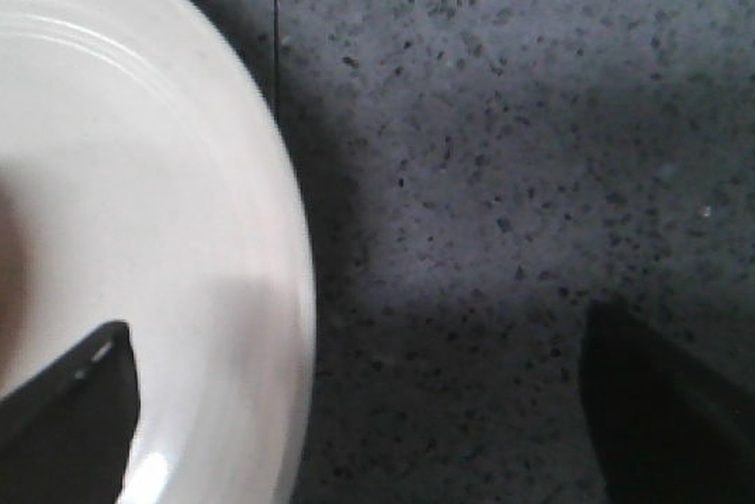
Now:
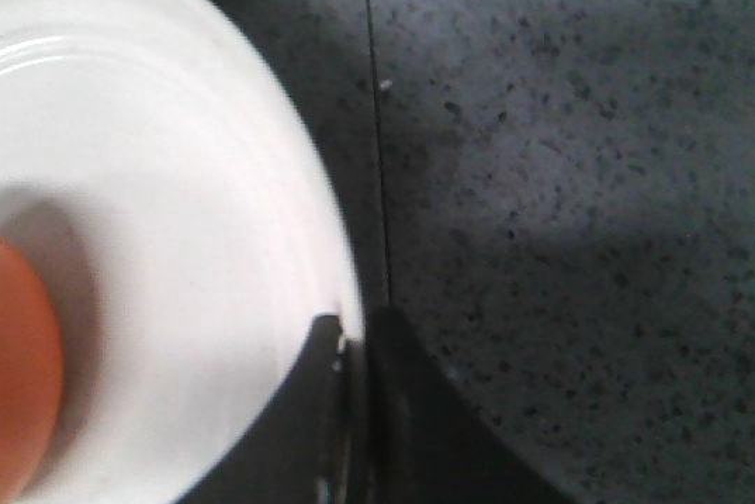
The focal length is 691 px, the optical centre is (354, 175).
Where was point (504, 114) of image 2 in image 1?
[400, 69]
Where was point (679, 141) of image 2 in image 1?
[563, 97]
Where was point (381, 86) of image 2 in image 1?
[283, 41]
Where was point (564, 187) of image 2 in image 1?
[454, 138]
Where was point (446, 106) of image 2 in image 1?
[345, 60]
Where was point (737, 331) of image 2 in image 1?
[614, 277]
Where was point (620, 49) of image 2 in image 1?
[512, 13]
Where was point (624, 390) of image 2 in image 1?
[505, 336]
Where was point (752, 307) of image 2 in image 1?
[629, 253]
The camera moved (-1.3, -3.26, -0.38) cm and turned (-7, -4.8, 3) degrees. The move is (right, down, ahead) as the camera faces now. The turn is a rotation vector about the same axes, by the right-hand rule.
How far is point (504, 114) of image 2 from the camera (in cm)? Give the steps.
In image 1: (400, 69)
Lens distortion: small
Corrected for the turn = (400, 69) rotated by (7, 4.8, -3) degrees = (453, -25)
Parallax in y = -25 - 114 = -139 px
Pixels from centre = -25 - 175 = -200 px
Depth = (focal length * move down - pixels from centre * move ahead) / parallax = (691 * (-3.26) - (-200) * (-0.38)) / (-139) = (-2252.66 - 76) / (-139) = -2328.66 / (-139) = 16.8 cm
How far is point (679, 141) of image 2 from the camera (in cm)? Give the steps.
In image 1: (563, 97)
Lens distortion: small
Corrected for the turn = (563, 97) rotated by (7, 4.8, -3) degrees = (627, -7)
Parallax in y = -7 - 141 = -148 px
Pixels from centre = -7 - 175 = -182 px
Depth = (focal length * move down - pixels from centre * move ahead) / parallax = (691 * (-3.26) - (-182) * (-0.38)) / (-148) = (-2252.66 - 69.16) / (-148) = -2321.82 / (-148) = 15.7 cm
